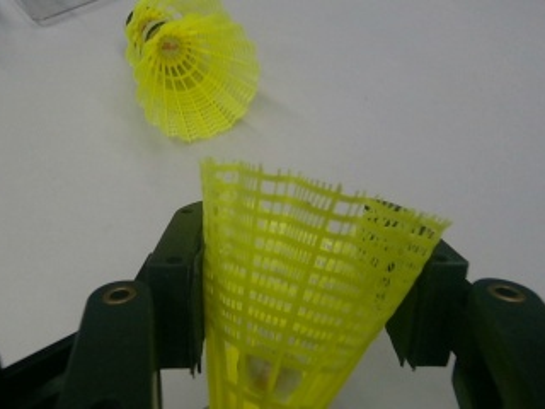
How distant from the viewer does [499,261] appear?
170 millimetres

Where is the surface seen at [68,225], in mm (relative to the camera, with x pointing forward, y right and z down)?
(175, -99, 10)

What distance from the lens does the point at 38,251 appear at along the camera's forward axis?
0.167 m

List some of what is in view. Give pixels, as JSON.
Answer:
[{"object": "mesh skirt", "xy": [305, 273]}]

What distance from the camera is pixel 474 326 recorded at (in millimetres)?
65

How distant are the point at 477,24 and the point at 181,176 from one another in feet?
0.815

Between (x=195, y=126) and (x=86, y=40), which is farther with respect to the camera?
(x=86, y=40)

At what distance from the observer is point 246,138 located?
0.209 m

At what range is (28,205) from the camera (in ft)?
0.594

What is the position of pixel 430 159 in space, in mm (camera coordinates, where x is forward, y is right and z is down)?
(204, 85, -24)

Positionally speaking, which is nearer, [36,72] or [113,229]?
[113,229]

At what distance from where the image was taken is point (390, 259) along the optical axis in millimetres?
74

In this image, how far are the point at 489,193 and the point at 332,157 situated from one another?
81 mm

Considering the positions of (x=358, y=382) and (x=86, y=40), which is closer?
(x=358, y=382)

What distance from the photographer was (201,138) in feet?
0.683

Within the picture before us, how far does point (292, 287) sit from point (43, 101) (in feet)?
0.733

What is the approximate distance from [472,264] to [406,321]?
0.105 metres

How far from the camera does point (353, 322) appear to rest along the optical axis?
7.6cm
